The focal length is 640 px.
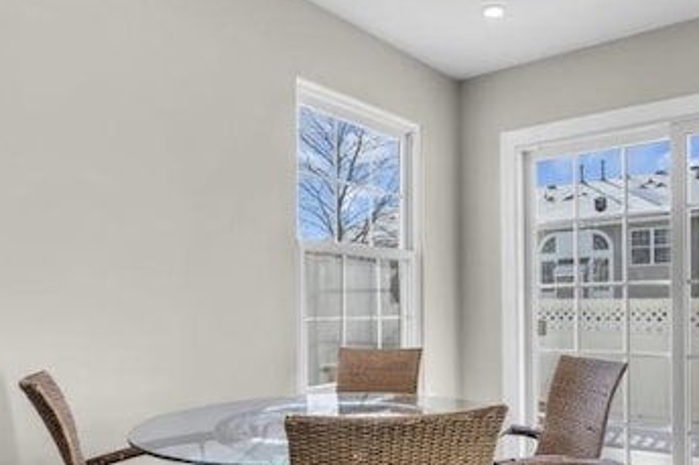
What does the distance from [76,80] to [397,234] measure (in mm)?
1917

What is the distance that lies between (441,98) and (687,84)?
1479 mm

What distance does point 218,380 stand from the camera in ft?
8.90

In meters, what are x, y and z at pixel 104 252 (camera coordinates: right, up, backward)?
(-0.87, -0.09, -2.44)

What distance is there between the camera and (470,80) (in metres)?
4.24

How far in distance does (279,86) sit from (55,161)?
1111mm

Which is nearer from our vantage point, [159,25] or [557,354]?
[159,25]

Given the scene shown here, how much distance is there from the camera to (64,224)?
2.36 meters

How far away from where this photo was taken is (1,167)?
2241mm

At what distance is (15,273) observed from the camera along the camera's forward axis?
222 centimetres

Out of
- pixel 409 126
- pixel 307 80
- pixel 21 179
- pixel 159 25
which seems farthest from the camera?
pixel 409 126

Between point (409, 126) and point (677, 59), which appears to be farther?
point (409, 126)

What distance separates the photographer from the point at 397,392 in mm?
2950

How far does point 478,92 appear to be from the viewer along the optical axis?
13.8ft

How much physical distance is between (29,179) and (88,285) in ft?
1.28

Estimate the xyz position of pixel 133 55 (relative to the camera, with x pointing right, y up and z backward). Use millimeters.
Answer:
(-792, 647, -2623)

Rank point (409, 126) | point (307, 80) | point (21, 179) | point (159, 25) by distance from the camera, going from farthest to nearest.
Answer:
point (409, 126) → point (307, 80) → point (159, 25) → point (21, 179)

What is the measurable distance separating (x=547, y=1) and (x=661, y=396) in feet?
7.03

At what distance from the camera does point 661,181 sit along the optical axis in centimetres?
338

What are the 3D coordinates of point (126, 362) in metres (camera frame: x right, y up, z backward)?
(-0.81, -0.49, -2.45)

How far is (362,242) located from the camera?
3.57 m

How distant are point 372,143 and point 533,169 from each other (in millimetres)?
1044
